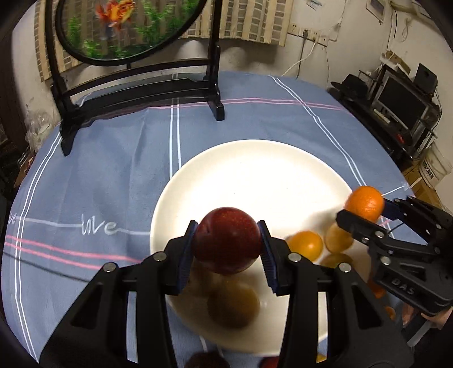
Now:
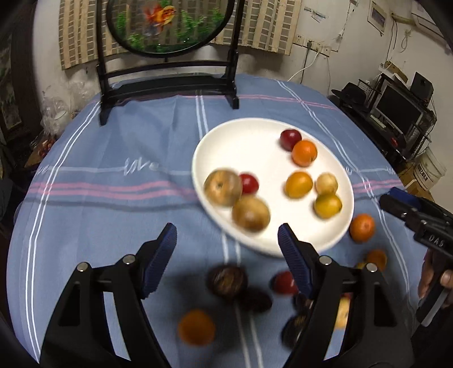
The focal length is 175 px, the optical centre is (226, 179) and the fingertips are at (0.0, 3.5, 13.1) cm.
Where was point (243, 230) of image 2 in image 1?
[222, 329]
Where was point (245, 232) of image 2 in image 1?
[225, 330]
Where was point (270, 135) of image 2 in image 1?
[261, 159]
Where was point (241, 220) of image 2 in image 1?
[219, 319]
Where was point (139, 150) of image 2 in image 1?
[95, 200]
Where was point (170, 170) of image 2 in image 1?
[131, 228]
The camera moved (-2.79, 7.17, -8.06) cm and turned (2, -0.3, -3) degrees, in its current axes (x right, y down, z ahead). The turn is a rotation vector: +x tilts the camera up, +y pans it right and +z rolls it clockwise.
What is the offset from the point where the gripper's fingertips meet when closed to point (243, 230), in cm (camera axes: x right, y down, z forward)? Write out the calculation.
In image 1: (222, 329)
Lens distortion: too large to triangulate
Depth by eye ≈ 18.6 cm
Right of the camera ≈ 1.9 cm
Down from the camera ≈ 5.7 cm
Offset = (right, down, depth) − fingertips = (1.9, 5.7, 18.6) − (0.0, 3.5, 13.1) = (1.9, 2.2, 5.5) cm
If I closed now, would that point be between the fingertips? no
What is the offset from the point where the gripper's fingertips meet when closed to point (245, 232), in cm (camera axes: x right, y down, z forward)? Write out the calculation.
In image 1: (225, 330)
Lens distortion: too large to triangulate
Depth by eye ≈ 18.7 cm
Right of the camera ≈ 2.2 cm
Down from the camera ≈ 5.9 cm
Offset = (right, down, depth) − fingertips = (2.2, 5.9, 18.7) − (0.0, 3.5, 13.1) = (2.2, 2.4, 5.6) cm
If I closed now, would that point be between the fingertips? no
